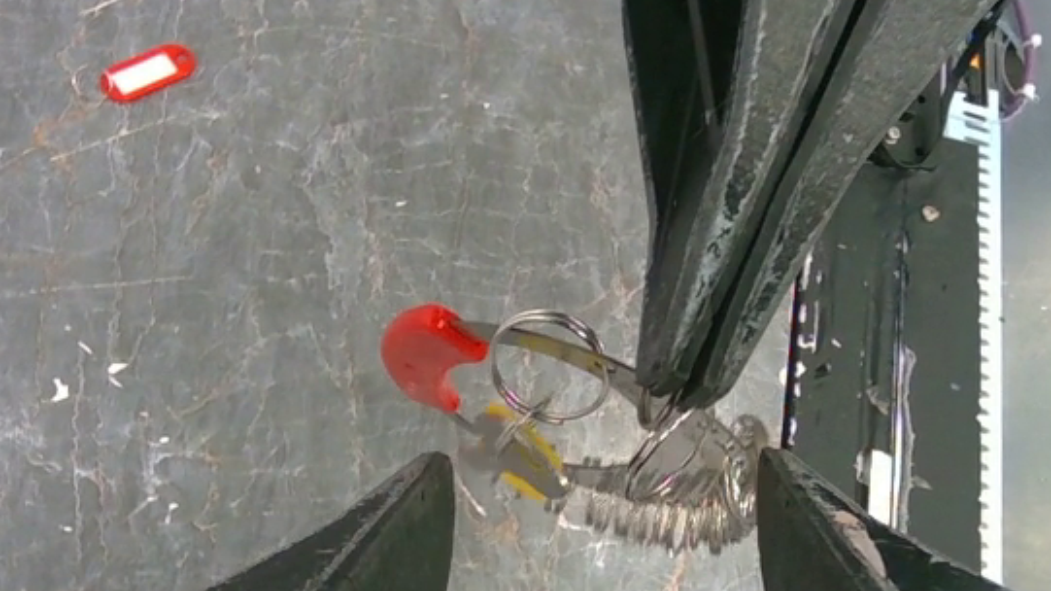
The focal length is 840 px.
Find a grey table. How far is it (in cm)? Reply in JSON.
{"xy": [164, 380], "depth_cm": 39.3}
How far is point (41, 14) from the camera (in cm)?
43.6
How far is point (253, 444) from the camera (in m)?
0.39
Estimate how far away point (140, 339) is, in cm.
39.6
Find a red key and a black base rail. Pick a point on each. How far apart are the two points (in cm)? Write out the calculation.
Red key: at (144, 72), depth ≈ 43.5 cm
Black base rail: at (882, 372), depth ≈ 47.4 cm
Gap across the image ≈ 42.7 cm
Depth gap = 47.4 - 43.5 = 3.9 cm
Straight-line distance = √(gap across the image² + depth gap²) = √(42.7² + 3.9²) = 42.9 cm
